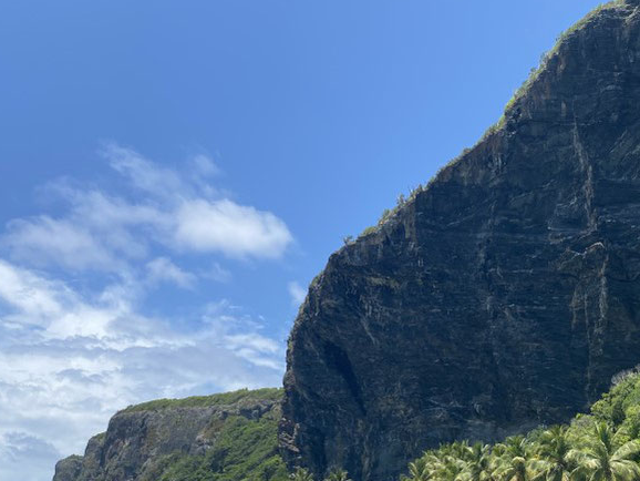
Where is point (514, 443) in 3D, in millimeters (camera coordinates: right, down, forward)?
(18086, 18936, 61004)

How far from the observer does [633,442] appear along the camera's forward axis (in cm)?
5269

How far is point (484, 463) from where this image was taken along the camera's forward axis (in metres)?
60.0

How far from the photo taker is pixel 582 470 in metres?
49.0

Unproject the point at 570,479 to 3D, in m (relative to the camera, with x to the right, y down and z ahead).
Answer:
(19.07, 18.16, 49.48)

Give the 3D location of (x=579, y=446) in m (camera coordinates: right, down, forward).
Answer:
(21.42, 16.97, 53.87)

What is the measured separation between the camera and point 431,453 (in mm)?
77308

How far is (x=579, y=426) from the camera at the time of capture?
251 feet

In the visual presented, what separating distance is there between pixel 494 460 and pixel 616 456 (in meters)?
13.0

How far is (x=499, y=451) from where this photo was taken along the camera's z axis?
66111 millimetres

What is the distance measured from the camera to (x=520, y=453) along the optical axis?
59.2 m

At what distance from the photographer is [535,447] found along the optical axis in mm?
58724

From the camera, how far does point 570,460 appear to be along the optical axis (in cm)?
5032
